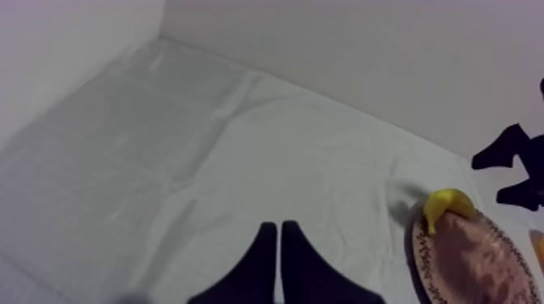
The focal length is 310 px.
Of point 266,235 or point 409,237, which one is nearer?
point 266,235

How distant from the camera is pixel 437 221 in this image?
0.435m

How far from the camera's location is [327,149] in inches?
20.21

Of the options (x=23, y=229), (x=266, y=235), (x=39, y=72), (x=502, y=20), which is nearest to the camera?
(x=266, y=235)

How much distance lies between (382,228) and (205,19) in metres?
0.554

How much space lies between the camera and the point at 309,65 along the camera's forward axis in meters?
0.650

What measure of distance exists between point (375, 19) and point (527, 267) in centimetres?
58.1

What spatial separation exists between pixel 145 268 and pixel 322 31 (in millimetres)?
545

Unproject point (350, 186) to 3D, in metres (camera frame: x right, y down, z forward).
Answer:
(0.118, 0.048, 0.457)

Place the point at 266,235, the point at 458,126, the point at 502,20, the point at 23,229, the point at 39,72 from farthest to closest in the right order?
the point at 458,126, the point at 502,20, the point at 39,72, the point at 23,229, the point at 266,235

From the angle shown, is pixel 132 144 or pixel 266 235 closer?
pixel 266 235

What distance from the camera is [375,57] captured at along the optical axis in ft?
2.011

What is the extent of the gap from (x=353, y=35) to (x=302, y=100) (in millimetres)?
175

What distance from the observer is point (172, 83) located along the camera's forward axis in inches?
21.38

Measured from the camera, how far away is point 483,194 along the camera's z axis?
0.585 metres

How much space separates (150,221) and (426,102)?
0.610m

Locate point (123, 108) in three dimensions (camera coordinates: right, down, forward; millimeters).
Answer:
(-234, -72, 452)

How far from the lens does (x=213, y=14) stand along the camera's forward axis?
629 millimetres

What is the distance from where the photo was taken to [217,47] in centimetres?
66.7

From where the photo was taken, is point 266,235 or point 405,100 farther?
point 405,100

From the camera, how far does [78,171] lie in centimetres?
33.7

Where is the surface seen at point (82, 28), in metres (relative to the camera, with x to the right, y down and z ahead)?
(-0.312, -0.209, 0.418)

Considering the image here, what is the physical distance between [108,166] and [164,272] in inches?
6.42
